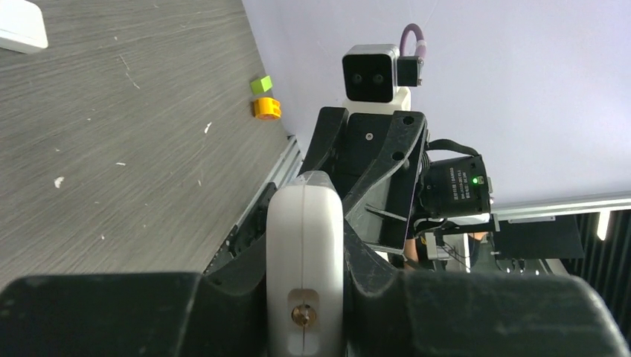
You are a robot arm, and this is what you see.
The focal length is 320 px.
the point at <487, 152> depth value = 75.1 cm
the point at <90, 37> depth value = 31.6 cm
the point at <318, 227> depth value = 6.5 cm
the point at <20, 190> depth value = 24.3 cm
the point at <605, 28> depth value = 59.1 cm
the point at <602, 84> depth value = 63.8 cm
